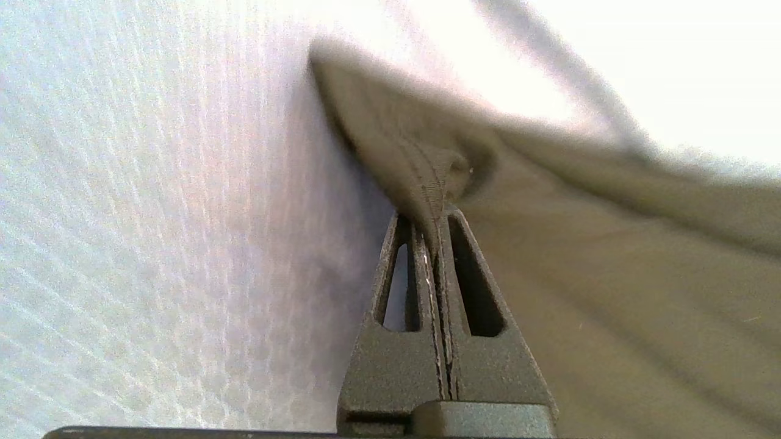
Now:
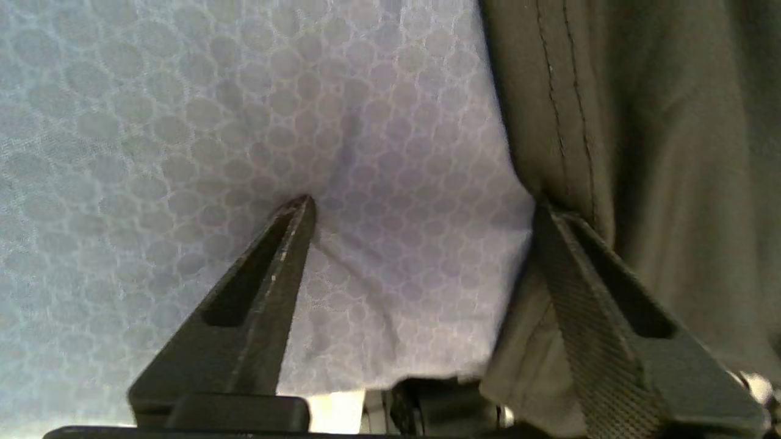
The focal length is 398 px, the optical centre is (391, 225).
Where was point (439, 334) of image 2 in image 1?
out of view
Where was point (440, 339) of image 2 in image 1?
out of view
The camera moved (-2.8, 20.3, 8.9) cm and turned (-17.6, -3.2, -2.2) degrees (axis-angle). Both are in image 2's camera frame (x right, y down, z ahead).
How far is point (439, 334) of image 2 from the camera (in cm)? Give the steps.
Same point in image 1: out of view, so can't triangulate
Estimated depth ≈ 14.2 cm
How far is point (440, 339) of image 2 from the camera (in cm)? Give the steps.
Same point in image 1: out of view, so can't triangulate
Estimated depth ≈ 14.2 cm
